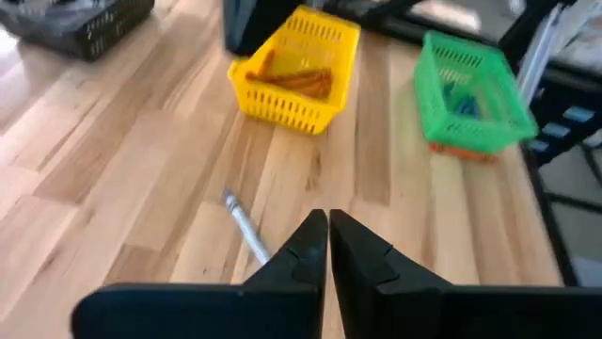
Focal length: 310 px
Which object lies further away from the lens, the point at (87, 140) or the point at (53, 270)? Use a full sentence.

Of the point at (87, 140) and the point at (53, 270), the one farther from the camera is the point at (87, 140).

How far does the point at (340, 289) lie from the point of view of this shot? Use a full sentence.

In camera coordinates, the point at (340, 289) has a depth of 9 cm.

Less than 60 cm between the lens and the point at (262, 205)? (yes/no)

Yes.

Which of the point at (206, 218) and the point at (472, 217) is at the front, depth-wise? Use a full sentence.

Depth-wise, of the point at (206, 218) and the point at (472, 217), the nearer is the point at (206, 218).

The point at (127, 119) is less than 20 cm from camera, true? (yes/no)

No.

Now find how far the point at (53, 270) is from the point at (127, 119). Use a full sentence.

The estimated distance from the point at (53, 270) to the point at (127, 119) is 15 cm.

